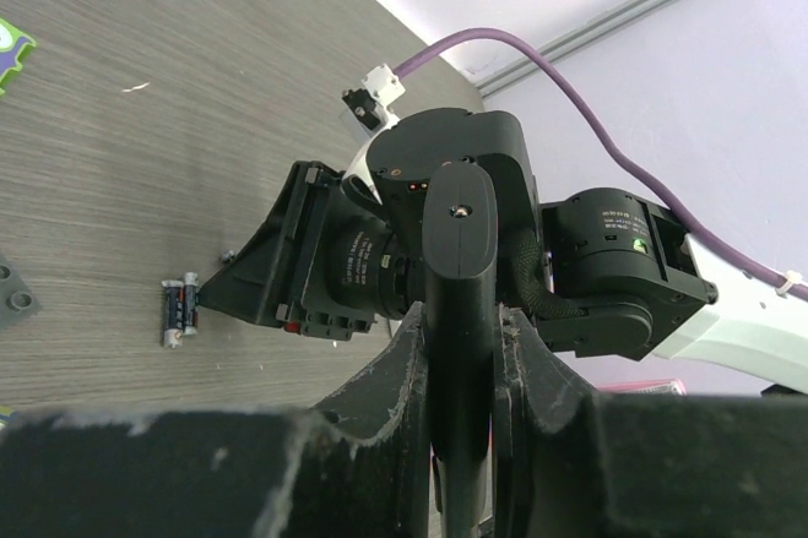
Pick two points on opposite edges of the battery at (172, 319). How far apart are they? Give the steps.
Actual size: about 4.3 cm
Opposite edges: (172, 280), (172, 347)
Size in pixels = 347 - 280 = 67 px
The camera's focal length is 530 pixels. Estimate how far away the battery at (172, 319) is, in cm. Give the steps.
Depth = focal length * actual size / size in pixels = 530 * 4.3 / 67 = 34.0 cm
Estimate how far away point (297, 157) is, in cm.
49.3
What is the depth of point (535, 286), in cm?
24.9
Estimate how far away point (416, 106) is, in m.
0.758
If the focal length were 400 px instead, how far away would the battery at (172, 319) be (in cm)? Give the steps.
Depth = focal length * actual size / size in pixels = 400 * 4.3 / 67 = 25.7 cm
